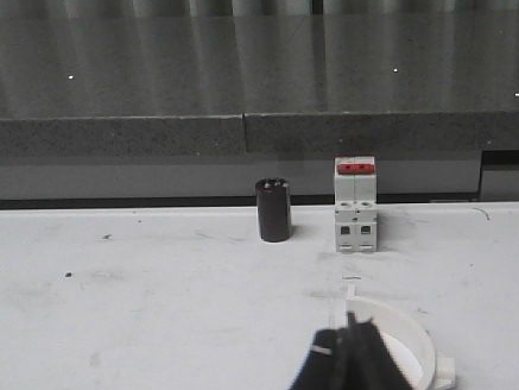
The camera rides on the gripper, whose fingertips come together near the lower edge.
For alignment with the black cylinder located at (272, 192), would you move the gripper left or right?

Looks like left.

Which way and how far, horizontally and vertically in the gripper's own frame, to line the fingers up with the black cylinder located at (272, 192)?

It's 6.3 centimetres to the left and 9.0 centimetres down.

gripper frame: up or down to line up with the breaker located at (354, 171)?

For pointing at the breaker located at (354, 171), the required vertical shift in the tool frame is down.

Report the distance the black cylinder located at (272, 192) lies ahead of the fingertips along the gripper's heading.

The black cylinder located at (272, 192): 37.8 centimetres.

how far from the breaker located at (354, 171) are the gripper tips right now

About 37.6 centimetres straight-line.

